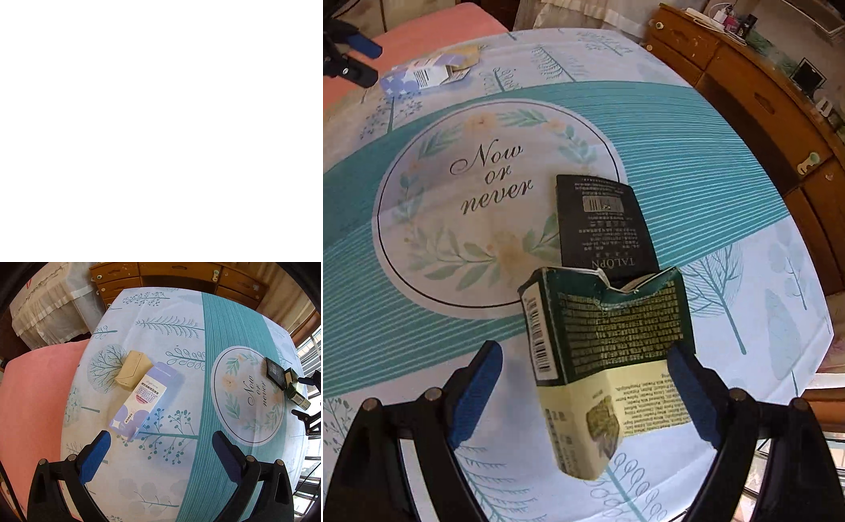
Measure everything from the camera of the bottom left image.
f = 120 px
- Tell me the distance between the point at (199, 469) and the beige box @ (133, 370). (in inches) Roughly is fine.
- 7 inches or so.
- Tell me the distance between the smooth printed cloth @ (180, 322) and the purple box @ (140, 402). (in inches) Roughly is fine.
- 8 inches or so.
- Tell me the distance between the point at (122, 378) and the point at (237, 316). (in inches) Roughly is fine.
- 13 inches or so.
